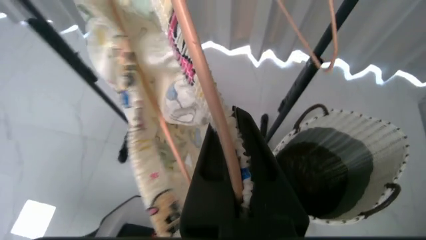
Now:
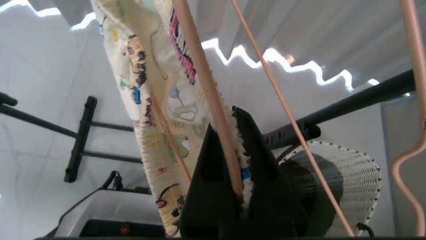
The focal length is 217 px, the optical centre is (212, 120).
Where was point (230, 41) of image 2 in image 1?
[259, 46]
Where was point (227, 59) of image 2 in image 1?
[258, 62]
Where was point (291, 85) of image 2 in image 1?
[318, 83]
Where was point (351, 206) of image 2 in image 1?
[381, 175]
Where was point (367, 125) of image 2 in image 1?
[405, 120]
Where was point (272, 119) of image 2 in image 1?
[301, 113]
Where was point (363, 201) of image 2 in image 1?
[392, 167]
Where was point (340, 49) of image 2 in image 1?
[364, 44]
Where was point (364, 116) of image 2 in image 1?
[400, 112]
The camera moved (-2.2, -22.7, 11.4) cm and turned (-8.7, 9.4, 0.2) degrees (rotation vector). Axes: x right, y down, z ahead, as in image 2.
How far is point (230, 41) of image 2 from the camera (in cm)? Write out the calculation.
Same point in image 1: (259, 46)
Lens distortion: small
Corrected for the turn = (259, 46) rotated by (8.7, -9.4, -0.2) degrees = (224, 9)
Disparity in y = 9 - 41 = -32 px
Pixels from centre = 9 - 120 = -111 px
Depth = (focal length * move down - pixels from centre * move ahead) / disparity = (217 * (-22.7) - (-111) * 11.4) / (-32) = (-4925.9 - (-1265.4)) / (-32) = -3660.5 / (-32) = 114.4 cm
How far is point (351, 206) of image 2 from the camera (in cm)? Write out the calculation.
Same point in image 1: (381, 175)
Lens distortion: small
Corrected for the turn = (381, 175) rotated by (8.7, -9.4, -0.2) degrees = (327, 137)
Disparity in y = 137 - 206 = -69 px
Pixels from centre = 137 - 120 = 17 px
Depth = (focal length * move down - pixels from centre * move ahead) / disparity = (217 * (-22.7) - 17 * 11.4) / (-69) = (-4925.9 - 193.8) / (-69) = -5119.7 / (-69) = 74.2 cm
